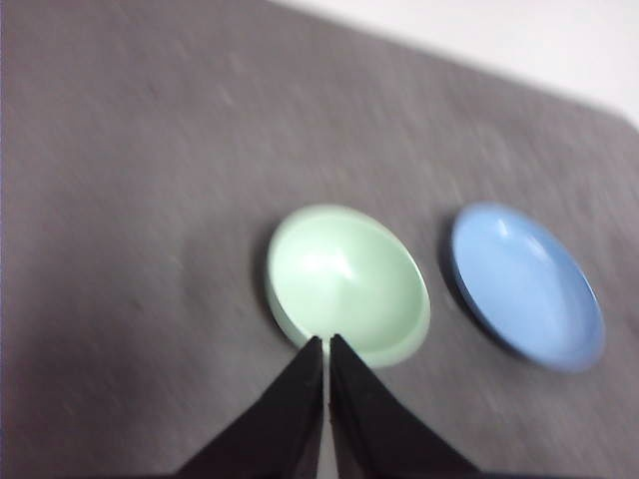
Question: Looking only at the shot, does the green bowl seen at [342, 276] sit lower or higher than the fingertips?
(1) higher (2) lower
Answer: 1

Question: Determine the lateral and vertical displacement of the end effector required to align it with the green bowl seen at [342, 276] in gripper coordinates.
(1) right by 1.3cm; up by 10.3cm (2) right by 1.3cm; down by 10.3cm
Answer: 2

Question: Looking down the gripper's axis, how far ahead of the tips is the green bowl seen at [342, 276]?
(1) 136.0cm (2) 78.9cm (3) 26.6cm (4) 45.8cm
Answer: 3

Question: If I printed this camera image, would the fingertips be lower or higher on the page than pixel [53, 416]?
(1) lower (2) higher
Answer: 2

